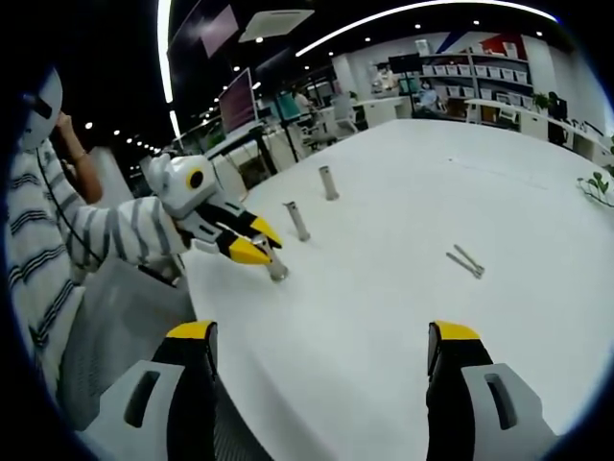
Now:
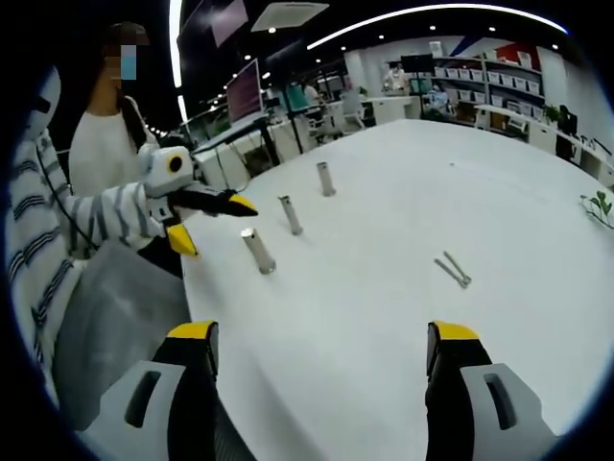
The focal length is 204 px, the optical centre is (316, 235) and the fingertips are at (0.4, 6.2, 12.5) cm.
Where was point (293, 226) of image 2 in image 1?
[300, 232]
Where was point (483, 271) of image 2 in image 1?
[494, 261]
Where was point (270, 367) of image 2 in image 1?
[274, 371]
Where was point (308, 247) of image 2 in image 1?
[316, 251]
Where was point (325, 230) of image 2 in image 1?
[331, 234]
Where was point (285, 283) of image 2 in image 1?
[295, 289]
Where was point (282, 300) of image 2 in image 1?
[291, 305]
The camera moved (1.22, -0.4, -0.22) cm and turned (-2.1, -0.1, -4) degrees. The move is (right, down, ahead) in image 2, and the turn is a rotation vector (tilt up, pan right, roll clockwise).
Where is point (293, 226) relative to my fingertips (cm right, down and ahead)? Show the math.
Match in image 1: (300, 232)
Lens distortion: small
Without the rotation = (300, 232) rotated by (2.1, 0.1, 4) degrees = (301, 223)
Disparity in x = 301 - 293 = 8 px, too small to triangulate
Depth by eye ≈ 30.7 cm
Right of the camera = (x - centre x) × depth / focal length = (293 - 316) × 30.7 / 204 = -3.5 cm
Down from the camera = (y - centre y) × depth / focal length = (226 - 235) × 30.7 / 204 = -1.4 cm
From the fingertips = (right, down, depth) - fingertips = (-3.5, -1.4, 30.7) - (0.4, 6.2, 12.5) = (-3.9, -7.6, 18.2) cm
Between the fingers? no
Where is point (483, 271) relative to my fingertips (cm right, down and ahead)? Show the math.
Match in image 1: (494, 261)
Lens distortion: too large to triangulate
Depth by eye ≈ 17.3 cm
Right of the camera ≈ 19.0 cm
Down from the camera ≈ 4.1 cm
From the fingertips = (right, down, depth) - fingertips = (19.0, 4.1, 17.3) - (0.4, 6.2, 12.5) = (18.6, -2.1, 4.8) cm
Between the fingers? no
